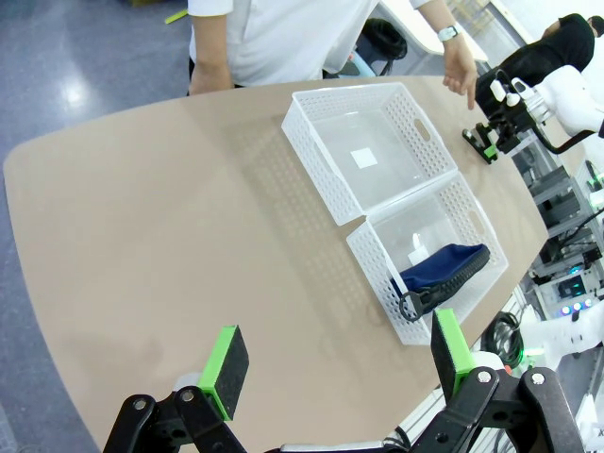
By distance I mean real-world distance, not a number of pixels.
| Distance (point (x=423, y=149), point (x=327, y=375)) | 470 mm |
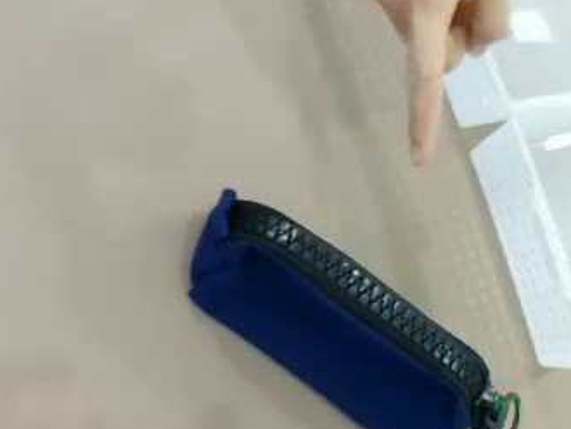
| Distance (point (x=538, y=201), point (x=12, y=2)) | 415 mm |
